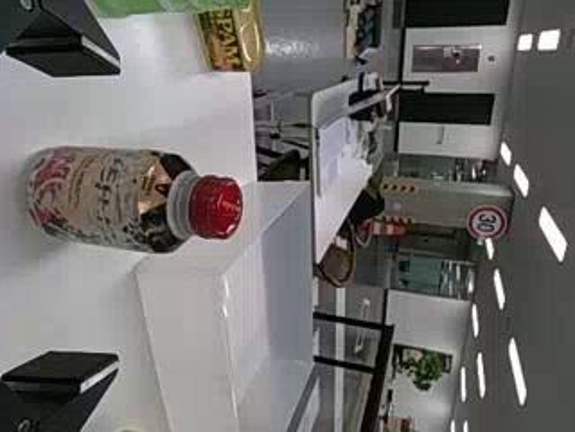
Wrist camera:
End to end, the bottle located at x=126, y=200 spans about 0.134 m.
